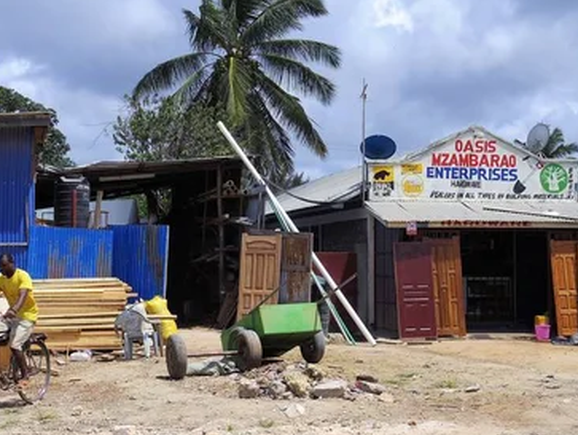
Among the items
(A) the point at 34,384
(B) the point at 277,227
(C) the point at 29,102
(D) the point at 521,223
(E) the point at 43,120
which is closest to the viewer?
(A) the point at 34,384

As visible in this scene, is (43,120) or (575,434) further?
(43,120)

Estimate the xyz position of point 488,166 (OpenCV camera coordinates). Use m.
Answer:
(4.81, -1.24, 22.93)

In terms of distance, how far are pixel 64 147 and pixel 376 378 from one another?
39.0 metres

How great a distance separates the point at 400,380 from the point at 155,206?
49.5 ft

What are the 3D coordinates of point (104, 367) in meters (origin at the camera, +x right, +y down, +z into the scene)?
(-2.96, 2.40, 14.78)

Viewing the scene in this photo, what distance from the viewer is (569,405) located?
37.2ft

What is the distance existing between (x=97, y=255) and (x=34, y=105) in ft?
95.7

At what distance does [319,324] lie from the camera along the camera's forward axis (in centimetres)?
1369

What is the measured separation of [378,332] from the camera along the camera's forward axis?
21761 millimetres

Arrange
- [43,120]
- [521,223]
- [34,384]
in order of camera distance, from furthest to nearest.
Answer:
[521,223]
[43,120]
[34,384]

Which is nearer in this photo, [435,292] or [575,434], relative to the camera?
[575,434]

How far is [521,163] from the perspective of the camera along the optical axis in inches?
913

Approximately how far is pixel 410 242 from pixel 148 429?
1163 centimetres

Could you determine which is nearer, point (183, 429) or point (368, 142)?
point (183, 429)

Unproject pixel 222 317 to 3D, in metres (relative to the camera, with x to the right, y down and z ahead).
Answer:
(-1.59, 2.38, 22.02)

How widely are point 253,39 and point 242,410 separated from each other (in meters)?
22.4

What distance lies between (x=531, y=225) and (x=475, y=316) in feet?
10.7

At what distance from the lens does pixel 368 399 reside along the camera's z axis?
447 inches

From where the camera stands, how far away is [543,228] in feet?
71.6

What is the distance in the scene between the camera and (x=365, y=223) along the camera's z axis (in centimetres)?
2254

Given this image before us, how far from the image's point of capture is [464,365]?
15.6m

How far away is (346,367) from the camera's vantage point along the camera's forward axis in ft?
48.4
